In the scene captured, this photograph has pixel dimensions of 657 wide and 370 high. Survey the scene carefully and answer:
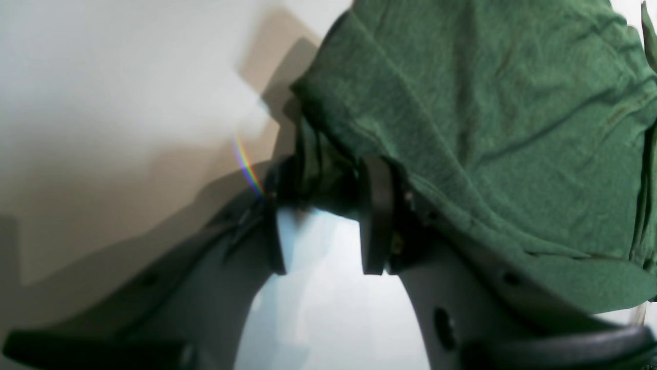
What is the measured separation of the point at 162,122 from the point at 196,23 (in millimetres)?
42

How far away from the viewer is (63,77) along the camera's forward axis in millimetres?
94

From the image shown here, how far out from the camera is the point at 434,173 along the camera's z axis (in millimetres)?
160

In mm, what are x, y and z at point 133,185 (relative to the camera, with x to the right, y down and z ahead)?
(-77, -1, 106)

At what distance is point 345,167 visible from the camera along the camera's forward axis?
12.8cm

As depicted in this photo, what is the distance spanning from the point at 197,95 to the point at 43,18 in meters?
0.051

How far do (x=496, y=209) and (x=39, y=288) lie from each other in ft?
0.796

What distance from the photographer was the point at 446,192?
0.167 meters

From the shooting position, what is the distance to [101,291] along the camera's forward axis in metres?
0.105

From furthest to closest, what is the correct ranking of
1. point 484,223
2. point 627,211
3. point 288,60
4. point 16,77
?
point 627,211
point 484,223
point 288,60
point 16,77

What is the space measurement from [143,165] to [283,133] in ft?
0.187

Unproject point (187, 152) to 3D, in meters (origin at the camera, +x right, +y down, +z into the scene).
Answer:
(-0.060, -0.014, 0.114)

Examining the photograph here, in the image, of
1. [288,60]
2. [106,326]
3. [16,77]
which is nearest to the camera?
[106,326]

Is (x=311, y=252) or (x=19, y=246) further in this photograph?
(x=311, y=252)

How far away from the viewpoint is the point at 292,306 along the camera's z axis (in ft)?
0.466

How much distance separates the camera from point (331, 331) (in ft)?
0.504

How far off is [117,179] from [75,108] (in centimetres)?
2.8

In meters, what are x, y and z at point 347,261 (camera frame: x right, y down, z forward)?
(0.008, 0.041, 0.155)

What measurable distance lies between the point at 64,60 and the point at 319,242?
0.402 ft

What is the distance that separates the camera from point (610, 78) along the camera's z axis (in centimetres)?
29.1

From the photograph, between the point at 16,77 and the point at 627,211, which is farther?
the point at 627,211

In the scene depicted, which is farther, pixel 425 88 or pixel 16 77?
pixel 425 88

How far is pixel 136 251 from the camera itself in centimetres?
10.9
